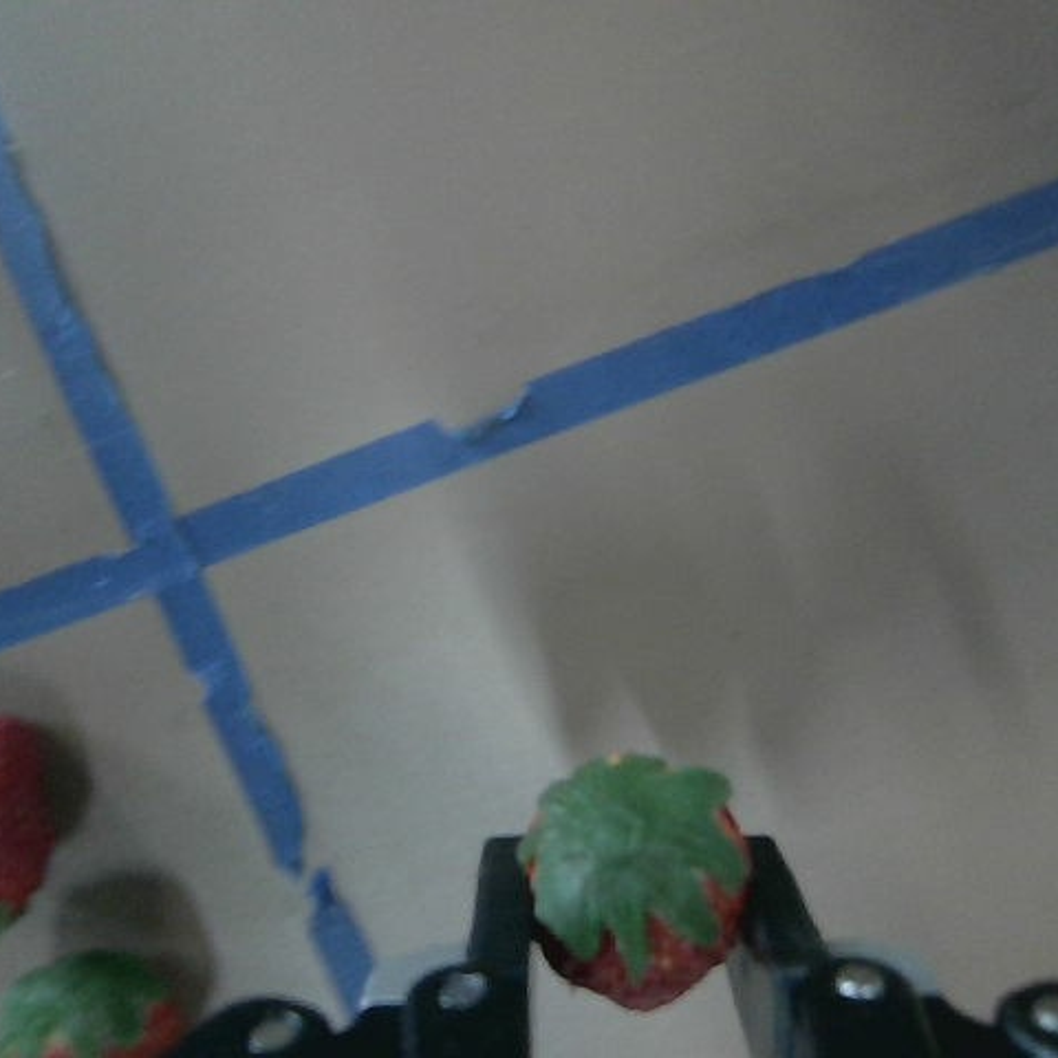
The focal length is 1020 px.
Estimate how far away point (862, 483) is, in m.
0.171
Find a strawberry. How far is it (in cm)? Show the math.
Pixel: (633, 854)
Opposite edges: (609, 759), (670, 1001)
Size in the image = sqrt((670 - 609)^2 + (1001 - 759)^2) = 250 px
Real size ≈ 3.0 cm
Distance = focal length * real size / size in the image = 1020 * 3.0 / 250 = 12.2 cm
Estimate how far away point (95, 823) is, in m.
0.188
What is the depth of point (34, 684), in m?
0.184
